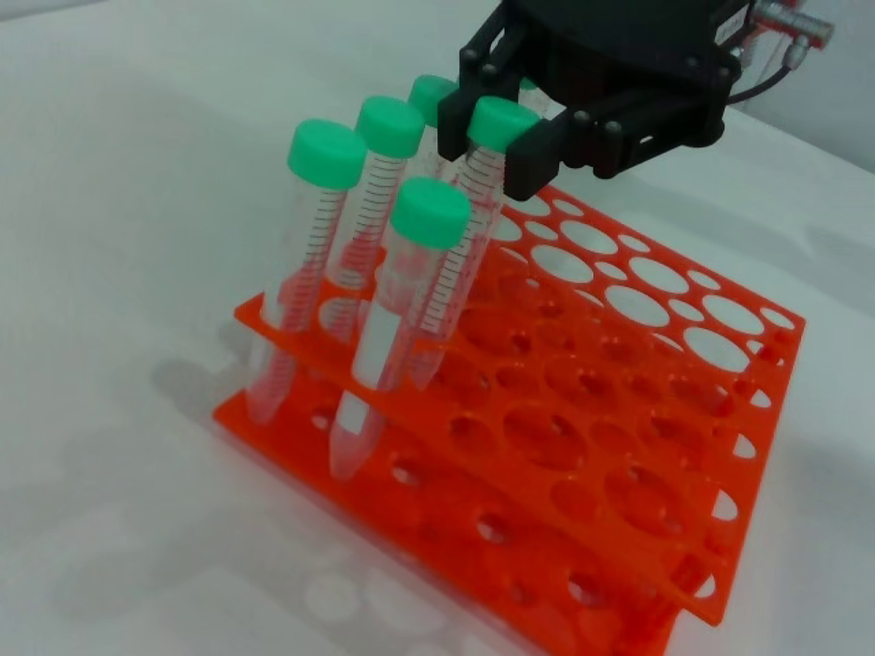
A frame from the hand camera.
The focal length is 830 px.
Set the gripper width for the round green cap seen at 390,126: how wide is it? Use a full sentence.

In reality, the round green cap seen at 390,126 is 2.0 centimeters wide.

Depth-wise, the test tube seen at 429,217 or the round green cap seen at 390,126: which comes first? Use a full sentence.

In the comparison between the test tube seen at 429,217 and the round green cap seen at 390,126, the closer to the camera is the test tube.

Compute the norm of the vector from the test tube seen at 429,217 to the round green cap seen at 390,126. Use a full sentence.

The actual distance between the test tube seen at 429,217 and the round green cap seen at 390,126 is close to 5.0 centimeters.

